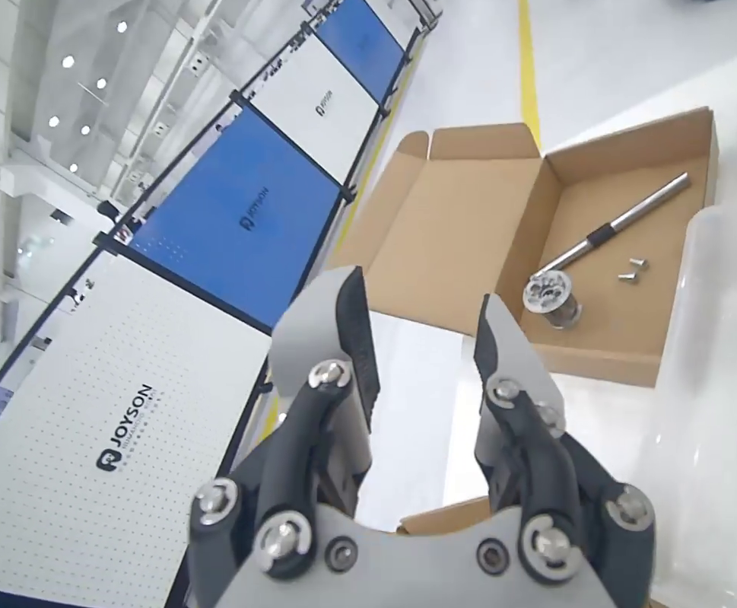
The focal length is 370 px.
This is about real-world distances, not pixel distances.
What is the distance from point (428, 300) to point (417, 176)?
259mm

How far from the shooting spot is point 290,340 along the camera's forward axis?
109 mm

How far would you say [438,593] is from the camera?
55 millimetres

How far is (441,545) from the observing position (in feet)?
0.197

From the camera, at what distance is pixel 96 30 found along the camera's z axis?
11.806ft

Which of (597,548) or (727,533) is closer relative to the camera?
(597,548)

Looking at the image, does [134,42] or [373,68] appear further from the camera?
[134,42]

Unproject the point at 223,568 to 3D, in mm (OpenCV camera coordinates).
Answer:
(-25, 46, 64)

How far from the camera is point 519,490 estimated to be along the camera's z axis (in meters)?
0.071

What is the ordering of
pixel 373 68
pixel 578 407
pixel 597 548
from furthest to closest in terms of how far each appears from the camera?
pixel 373 68, pixel 578 407, pixel 597 548

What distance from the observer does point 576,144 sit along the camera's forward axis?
1.592 feet

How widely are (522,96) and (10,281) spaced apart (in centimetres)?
475.6

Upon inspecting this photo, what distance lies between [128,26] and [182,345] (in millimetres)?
4654

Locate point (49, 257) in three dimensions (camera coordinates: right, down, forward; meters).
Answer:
(-3.151, -0.456, 3.668)

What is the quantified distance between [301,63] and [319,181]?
100.7 centimetres

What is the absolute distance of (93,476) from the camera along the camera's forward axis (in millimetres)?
861

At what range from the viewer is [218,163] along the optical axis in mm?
1811

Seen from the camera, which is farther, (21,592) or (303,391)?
(21,592)

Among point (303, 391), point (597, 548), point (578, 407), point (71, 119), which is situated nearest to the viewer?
point (597, 548)

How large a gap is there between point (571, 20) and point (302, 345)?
2410 mm

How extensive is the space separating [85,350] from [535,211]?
1042mm

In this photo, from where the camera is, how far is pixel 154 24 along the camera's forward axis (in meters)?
3.894

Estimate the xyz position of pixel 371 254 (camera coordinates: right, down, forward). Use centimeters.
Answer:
(0.5, -7.7, 56.9)
